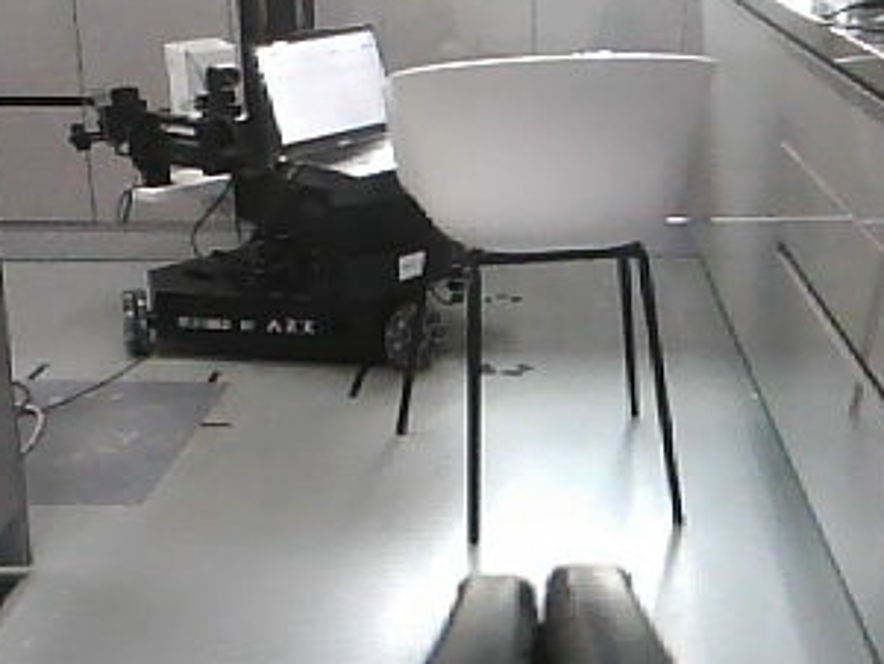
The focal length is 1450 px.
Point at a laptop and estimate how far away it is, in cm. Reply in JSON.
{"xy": [324, 77], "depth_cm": 313.9}
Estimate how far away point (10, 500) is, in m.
2.167
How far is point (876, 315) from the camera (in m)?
1.735
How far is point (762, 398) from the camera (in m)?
2.855
